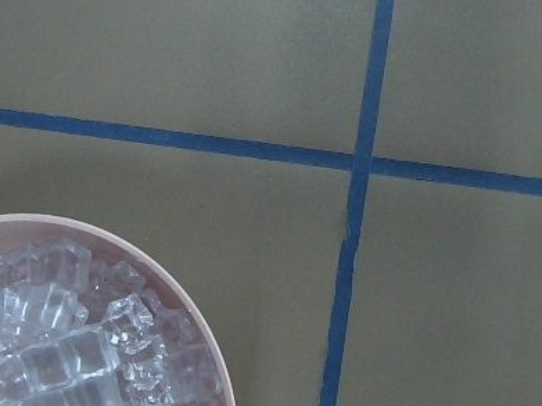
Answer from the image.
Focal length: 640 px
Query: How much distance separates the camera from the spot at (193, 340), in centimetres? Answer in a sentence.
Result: The range from the camera to the spot at (193, 340) is 31.4 centimeters.
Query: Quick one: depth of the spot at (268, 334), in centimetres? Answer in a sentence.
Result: From where the picture was taken, the spot at (268, 334) is about 37.4 centimeters away.
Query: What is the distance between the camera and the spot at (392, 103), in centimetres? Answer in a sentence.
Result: The spot at (392, 103) has a depth from the camera of 38.3 centimeters.
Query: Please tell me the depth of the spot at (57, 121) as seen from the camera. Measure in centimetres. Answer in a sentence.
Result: The estimated depth of the spot at (57, 121) from the camera is 39.1 centimeters.
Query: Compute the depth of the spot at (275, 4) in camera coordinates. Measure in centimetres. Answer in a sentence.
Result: The spot at (275, 4) sits 39.2 centimeters from the camera.
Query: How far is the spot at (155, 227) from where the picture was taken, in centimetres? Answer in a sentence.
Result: Looking through the camera, the spot at (155, 227) is about 38.2 centimeters away.
